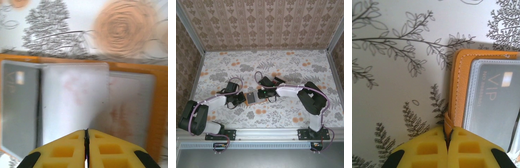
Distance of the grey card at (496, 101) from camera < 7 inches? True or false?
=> true
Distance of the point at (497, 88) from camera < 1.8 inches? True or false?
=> false
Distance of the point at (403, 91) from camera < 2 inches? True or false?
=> false
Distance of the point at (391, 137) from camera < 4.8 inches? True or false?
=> true
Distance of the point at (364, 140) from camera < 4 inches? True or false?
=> true
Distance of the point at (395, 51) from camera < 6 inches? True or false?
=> true
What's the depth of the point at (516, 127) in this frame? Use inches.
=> 4.8 inches
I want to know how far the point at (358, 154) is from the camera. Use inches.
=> 3.0 inches
